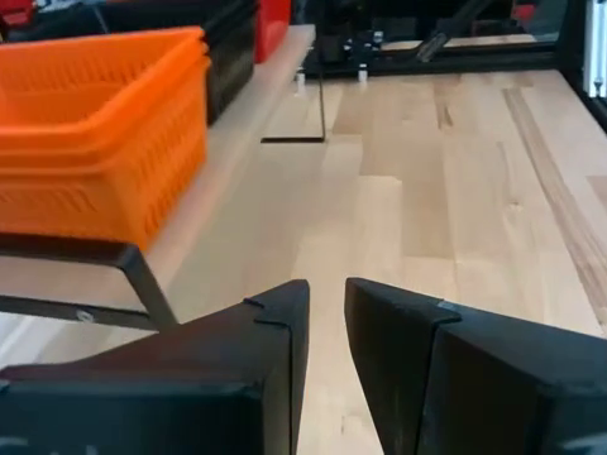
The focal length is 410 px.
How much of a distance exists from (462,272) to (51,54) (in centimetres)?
35.7

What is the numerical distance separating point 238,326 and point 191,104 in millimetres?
185

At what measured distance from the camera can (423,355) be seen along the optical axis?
64 millimetres

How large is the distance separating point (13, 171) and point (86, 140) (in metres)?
0.038

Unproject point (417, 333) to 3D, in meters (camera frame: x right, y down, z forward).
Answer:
(0.018, 0.017, 0.065)

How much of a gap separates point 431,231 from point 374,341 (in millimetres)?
359

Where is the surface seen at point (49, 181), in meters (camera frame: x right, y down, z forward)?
(-0.102, -0.019, 0.159)

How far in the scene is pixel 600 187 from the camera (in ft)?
1.494

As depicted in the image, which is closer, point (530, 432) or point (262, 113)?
point (530, 432)

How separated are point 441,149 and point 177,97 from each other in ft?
1.376

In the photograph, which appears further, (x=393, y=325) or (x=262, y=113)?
(x=262, y=113)

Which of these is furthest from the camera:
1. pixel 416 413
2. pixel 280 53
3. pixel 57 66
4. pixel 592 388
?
pixel 280 53

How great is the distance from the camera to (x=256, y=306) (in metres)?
0.074

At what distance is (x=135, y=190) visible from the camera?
17.8 centimetres

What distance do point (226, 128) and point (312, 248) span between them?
0.552 ft

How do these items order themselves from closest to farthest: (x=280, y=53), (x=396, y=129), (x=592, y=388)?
(x=592, y=388) < (x=280, y=53) < (x=396, y=129)

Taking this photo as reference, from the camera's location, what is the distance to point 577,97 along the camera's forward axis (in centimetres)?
62.7

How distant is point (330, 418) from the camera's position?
278mm

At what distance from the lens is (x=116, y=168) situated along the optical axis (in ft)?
0.524

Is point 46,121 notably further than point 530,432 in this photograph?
Yes

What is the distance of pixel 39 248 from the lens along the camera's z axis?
17.8 cm

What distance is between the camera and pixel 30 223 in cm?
18.2

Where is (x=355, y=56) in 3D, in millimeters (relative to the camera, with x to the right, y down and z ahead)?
(93, -308, 741)
